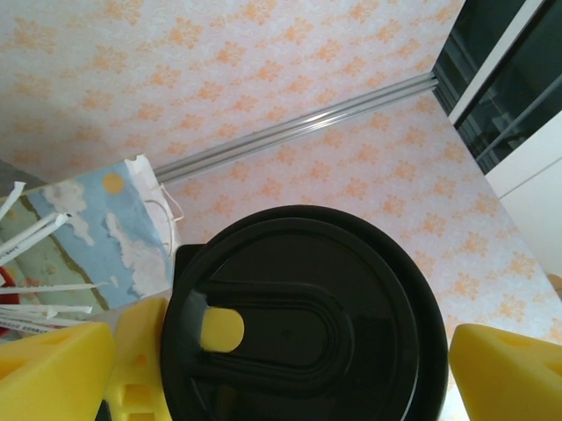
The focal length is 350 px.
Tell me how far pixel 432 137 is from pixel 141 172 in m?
0.663

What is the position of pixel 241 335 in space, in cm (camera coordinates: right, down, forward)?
(-1.1, 3.8, 10.5)

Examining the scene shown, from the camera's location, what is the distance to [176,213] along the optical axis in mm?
837

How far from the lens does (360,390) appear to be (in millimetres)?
92

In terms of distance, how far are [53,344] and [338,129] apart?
83.5 centimetres

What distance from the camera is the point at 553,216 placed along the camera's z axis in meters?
1.849

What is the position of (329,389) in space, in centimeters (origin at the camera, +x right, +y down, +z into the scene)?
(1.4, 4.9, 9.4)

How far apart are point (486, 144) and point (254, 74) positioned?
2.635 m

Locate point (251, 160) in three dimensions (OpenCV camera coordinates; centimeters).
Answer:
(-6.2, -12.7, 85.9)

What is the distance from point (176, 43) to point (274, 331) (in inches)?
21.92

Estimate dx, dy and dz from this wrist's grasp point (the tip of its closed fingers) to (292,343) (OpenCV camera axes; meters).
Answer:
(0.004, 0.004, 0.008)

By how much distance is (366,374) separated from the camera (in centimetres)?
9.3

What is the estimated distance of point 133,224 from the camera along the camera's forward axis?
0.510 metres

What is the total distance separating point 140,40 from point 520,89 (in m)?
2.613

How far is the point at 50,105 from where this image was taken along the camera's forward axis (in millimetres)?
570

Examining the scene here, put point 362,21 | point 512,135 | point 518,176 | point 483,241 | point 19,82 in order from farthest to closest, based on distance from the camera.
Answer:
point 512,135, point 518,176, point 483,241, point 362,21, point 19,82

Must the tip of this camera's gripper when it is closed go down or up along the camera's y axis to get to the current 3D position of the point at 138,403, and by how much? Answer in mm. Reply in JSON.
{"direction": "down", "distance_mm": 25}

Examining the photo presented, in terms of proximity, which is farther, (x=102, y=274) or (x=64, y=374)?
(x=102, y=274)

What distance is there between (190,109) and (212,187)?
8.46 inches

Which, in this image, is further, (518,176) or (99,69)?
(518,176)

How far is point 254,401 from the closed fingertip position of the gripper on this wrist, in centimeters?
2.0

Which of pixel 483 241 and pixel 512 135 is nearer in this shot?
pixel 483 241

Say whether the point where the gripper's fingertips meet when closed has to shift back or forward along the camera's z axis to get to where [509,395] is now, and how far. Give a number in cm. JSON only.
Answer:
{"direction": "back", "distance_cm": 2.3}

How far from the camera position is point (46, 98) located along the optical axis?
1.818 ft

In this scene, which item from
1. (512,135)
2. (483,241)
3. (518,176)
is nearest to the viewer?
(483,241)

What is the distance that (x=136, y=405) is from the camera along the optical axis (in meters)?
0.106

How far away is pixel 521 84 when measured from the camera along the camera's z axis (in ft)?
7.455
